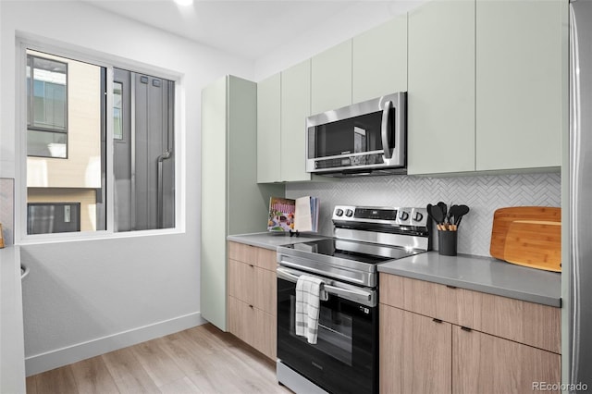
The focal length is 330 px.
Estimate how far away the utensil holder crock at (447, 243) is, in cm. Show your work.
Opposite edges: (447, 230), (447, 256)
Actual size ≈ 14.5 cm
Size in the image = 256 − 230 = 26 px
Distance = focal length × actual size / size in the image = 330 × 14.5 / 26 = 184.0 cm
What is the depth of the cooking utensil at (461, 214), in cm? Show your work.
Opposite edges: (466, 205), (453, 223)
Actual size ≈ 12.7 cm
Size in the image = √((466 − 453)² + (223 − 205)²) = 22 px
Distance = focal length × actual size / size in the image = 330 × 12.7 / 22 = 190.5 cm
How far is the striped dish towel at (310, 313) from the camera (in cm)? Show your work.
Opposite edges: (310, 275), (309, 343)
Actual size ≈ 38.8 cm
Size in the image = √((310 − 309)² + (343 − 275)²) = 68 px
Distance = focal length × actual size / size in the image = 330 × 38.8 / 68 = 188.3 cm
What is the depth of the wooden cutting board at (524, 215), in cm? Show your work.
Opposite edges: (490, 253), (560, 208)
Actual size ≈ 43.4 cm
Size in the image = √((560 − 490)² + (253 − 208)²) = 83 px
Distance = focal length × actual size / size in the image = 330 × 43.4 / 83 = 172.6 cm
